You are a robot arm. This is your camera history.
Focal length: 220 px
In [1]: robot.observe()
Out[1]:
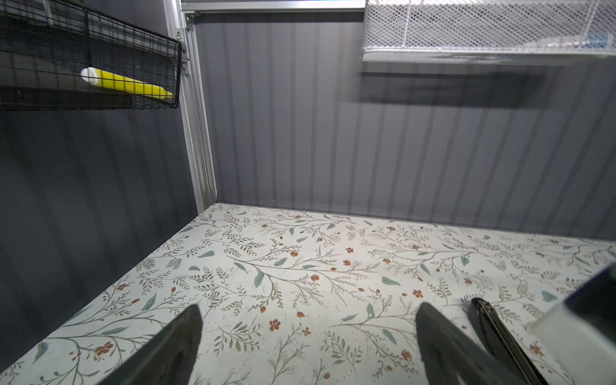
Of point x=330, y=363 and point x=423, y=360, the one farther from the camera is point x=330, y=363.
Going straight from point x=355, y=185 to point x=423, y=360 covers fifty-four centimetres.
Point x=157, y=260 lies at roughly forty-one centimetres from the camera.
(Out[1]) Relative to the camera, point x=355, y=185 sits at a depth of sixty-one centimetres.
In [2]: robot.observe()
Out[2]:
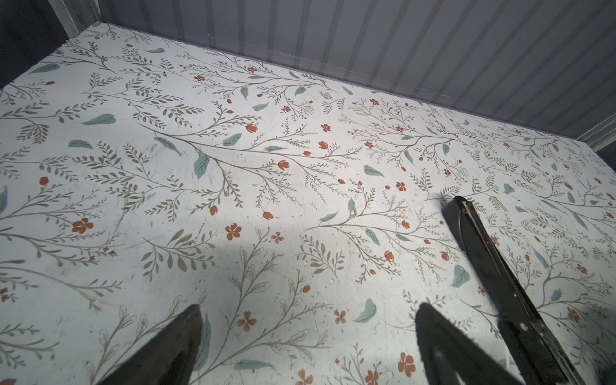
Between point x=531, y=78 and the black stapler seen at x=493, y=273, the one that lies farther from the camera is point x=531, y=78.
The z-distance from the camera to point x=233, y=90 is thirty-five centimetres.
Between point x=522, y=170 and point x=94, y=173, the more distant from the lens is point x=522, y=170.
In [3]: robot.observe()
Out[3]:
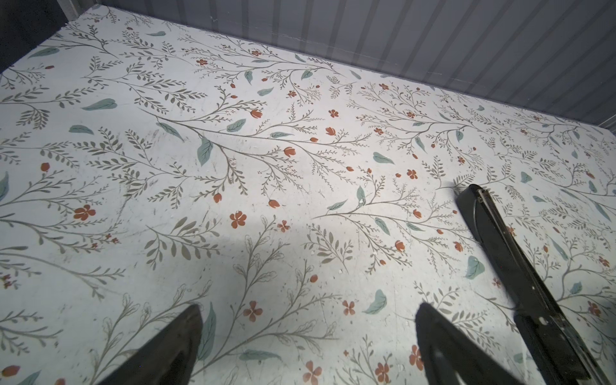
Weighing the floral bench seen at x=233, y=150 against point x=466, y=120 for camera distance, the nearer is the floral bench seen at x=233, y=150.
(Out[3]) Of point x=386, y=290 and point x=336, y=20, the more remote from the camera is point x=336, y=20.
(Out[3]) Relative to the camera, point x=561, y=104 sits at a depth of fifty-three centimetres.
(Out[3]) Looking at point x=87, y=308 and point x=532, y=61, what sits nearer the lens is point x=87, y=308.
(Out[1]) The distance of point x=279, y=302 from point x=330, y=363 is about eleven centimetres.
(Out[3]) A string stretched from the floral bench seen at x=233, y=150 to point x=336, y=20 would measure thirty-three centimetres.
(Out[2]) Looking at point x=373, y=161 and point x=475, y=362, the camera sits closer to point x=475, y=362.
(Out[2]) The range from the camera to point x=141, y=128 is twenty-six centimetres.
